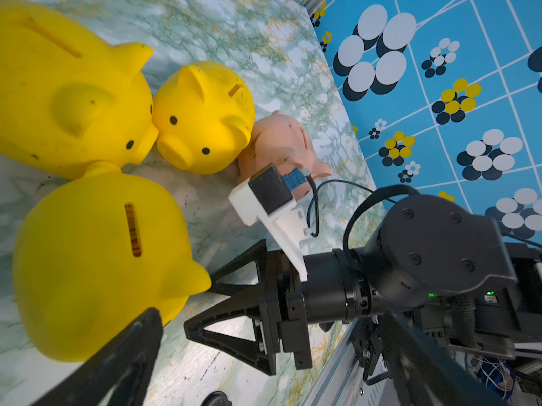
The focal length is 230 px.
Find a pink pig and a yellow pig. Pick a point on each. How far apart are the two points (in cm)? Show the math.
Pink pig: pixel (279, 145), depth ≈ 26.6 cm
Yellow pig: pixel (203, 119), depth ≈ 20.3 cm
Difference across the image ≈ 7.3 cm
Depth difference = 26.6 - 20.3 = 6.3 cm
Straight-line distance = √(difference across the image² + depth difference²) = √(7.3² + 6.3²) = 9.6 cm
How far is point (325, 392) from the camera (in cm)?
32.3
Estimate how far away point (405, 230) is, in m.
0.142
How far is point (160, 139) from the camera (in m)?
0.208
